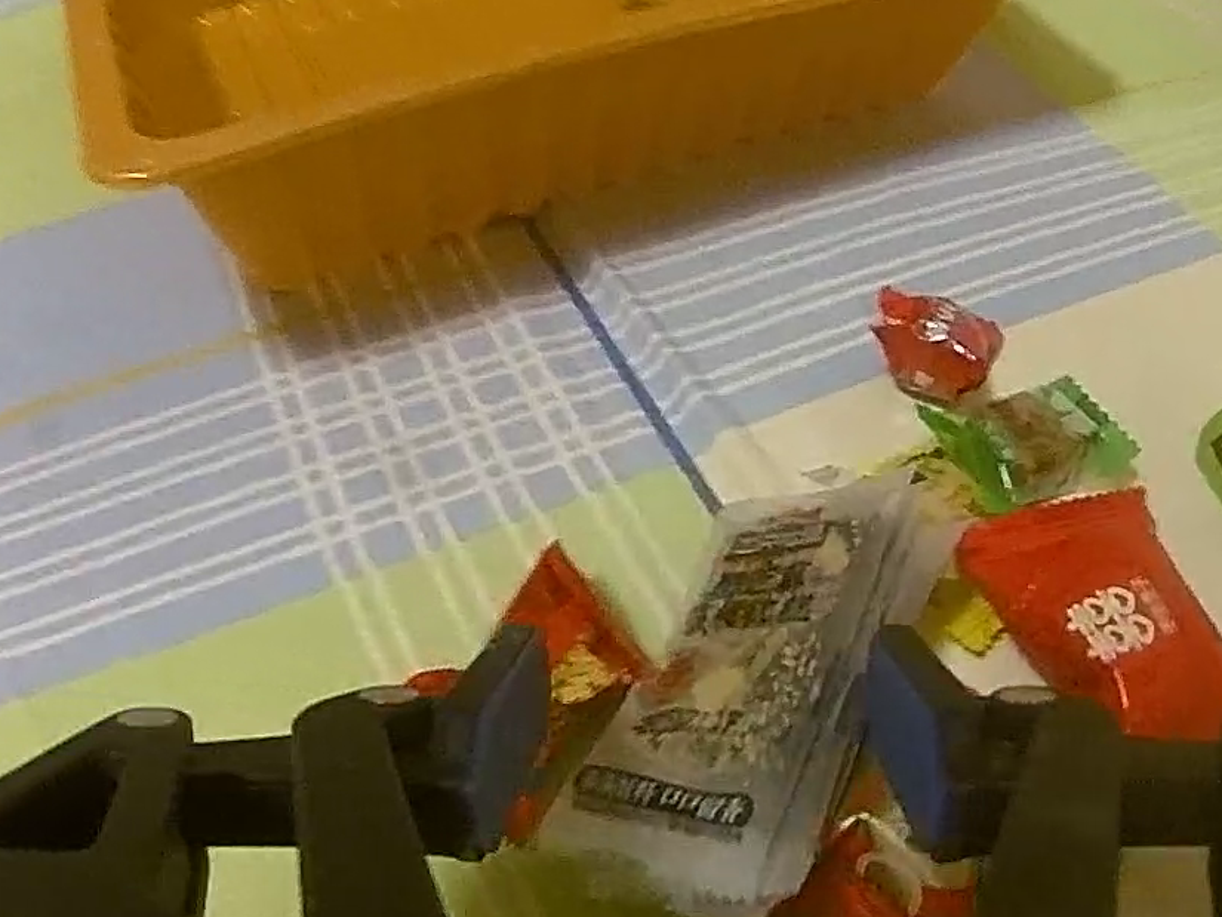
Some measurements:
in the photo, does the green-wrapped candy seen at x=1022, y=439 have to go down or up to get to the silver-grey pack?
down
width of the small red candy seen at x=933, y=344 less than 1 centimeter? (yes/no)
no
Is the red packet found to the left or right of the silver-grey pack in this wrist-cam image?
right
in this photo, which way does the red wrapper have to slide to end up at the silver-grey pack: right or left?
right
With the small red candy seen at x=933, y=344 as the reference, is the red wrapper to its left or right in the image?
left
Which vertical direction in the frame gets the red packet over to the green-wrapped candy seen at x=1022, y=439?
up
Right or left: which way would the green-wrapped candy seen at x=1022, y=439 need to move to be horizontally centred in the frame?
left
